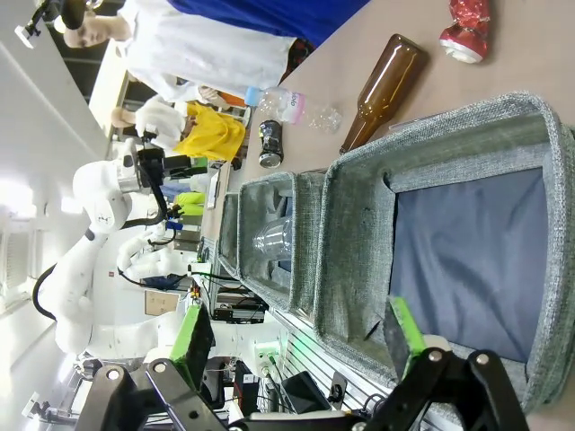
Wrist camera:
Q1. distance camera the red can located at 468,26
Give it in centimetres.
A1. Around 25.0 cm.

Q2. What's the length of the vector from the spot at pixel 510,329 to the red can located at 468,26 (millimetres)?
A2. They're about 292 mm apart.

